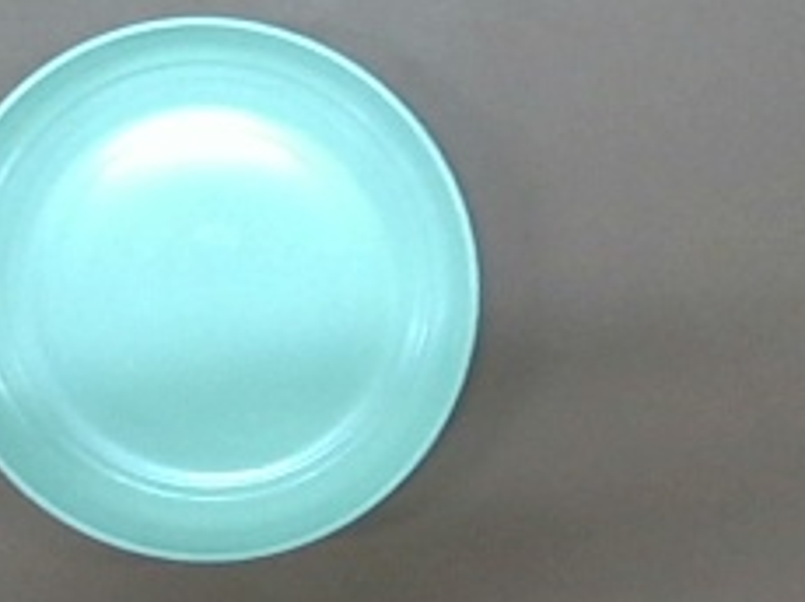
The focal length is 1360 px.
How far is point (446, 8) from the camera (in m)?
0.496
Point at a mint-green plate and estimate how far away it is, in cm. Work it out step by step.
Position in the image: (204, 267)
Endpoints: (204, 19), (204, 558)
Apparent span = 558 - 19 = 539 px
Actual span ≈ 19.5 cm
Depth = focal length × actual span / apparent span = 1360 × 19.5 / 539 = 49.2 cm
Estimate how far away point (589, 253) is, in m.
0.512
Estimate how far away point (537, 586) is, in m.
0.535
